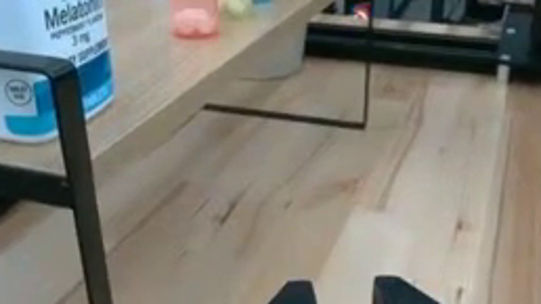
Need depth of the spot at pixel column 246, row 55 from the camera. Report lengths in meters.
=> 0.318 meters
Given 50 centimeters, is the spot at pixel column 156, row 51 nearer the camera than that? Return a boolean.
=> True
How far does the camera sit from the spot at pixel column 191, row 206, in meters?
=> 0.477 meters
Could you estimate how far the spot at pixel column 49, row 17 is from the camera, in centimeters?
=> 20.7 centimeters
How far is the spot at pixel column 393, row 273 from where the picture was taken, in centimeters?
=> 40.2 centimeters
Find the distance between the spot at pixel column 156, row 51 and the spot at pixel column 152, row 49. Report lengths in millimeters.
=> 4 millimeters
